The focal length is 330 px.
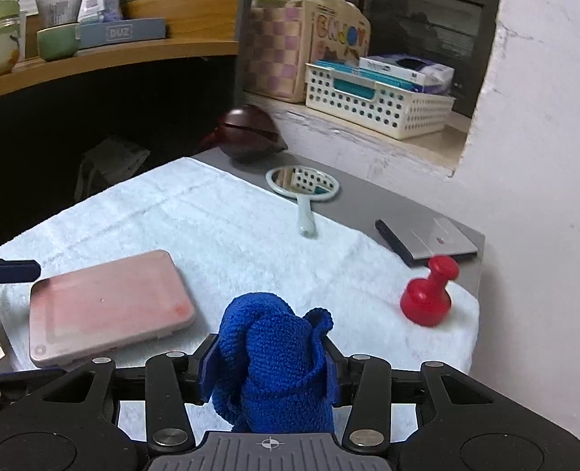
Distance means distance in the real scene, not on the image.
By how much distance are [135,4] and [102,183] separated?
52.7 centimetres

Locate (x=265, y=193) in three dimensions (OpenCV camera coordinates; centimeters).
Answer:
(-2.9, -4.9, 38.9)

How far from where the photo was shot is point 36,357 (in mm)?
156

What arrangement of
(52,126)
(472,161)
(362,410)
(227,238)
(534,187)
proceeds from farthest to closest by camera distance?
(52,126) > (472,161) > (534,187) > (227,238) > (362,410)

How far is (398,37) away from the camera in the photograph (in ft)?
3.91

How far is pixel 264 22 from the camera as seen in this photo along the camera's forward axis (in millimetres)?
553

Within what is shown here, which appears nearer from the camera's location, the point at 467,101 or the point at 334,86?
the point at 334,86

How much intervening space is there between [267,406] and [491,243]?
43.1 centimetres

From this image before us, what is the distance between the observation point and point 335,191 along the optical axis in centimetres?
40.7

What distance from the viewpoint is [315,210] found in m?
0.37

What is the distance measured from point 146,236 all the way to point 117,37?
57.3cm

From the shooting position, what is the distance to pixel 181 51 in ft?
1.52

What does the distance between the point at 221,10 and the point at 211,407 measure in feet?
2.14

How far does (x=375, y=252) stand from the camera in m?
0.32

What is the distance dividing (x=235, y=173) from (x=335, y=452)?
396mm

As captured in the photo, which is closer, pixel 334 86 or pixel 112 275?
pixel 112 275

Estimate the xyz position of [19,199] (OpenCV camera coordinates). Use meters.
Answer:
(-0.814, -0.128, 0.775)

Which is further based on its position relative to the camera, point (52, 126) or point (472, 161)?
point (52, 126)

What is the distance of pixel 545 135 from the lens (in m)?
0.32

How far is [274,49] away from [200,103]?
0.642ft

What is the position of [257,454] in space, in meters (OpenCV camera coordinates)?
(-0.005, 0.039, 0.050)

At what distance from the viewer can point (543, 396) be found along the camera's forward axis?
1.294 ft

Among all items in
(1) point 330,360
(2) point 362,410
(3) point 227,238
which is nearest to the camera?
(2) point 362,410
